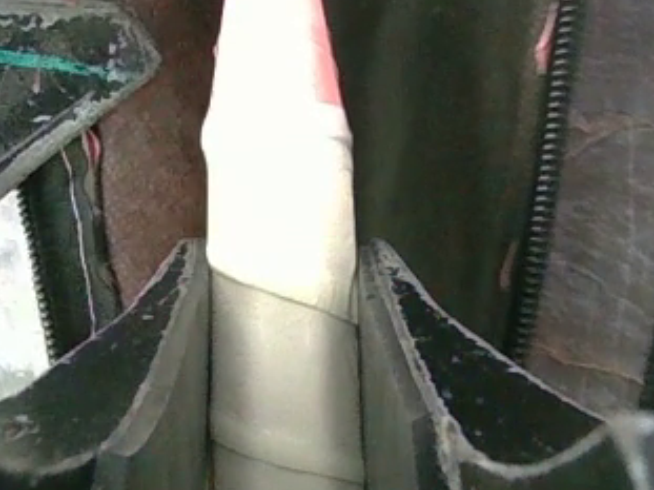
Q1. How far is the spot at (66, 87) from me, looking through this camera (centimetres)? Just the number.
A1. 14.6

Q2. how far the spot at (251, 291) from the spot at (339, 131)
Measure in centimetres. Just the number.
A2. 2.8

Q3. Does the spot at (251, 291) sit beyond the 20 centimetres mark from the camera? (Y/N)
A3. N.

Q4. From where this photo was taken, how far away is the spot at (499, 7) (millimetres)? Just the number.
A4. 204

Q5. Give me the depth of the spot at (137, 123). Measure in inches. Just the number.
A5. 6.9

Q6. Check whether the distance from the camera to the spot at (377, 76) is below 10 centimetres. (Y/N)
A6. N.

